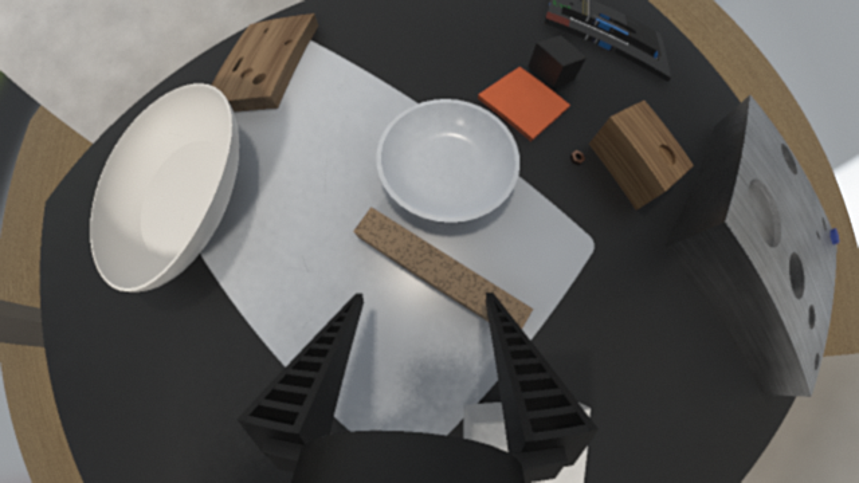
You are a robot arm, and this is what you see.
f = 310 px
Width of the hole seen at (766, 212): 0.05 metres
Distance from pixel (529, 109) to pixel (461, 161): 0.08 metres
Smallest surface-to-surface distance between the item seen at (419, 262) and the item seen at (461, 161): 0.01 metres
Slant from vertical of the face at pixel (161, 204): 90 degrees
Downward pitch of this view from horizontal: 75 degrees
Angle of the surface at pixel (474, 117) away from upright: 38 degrees
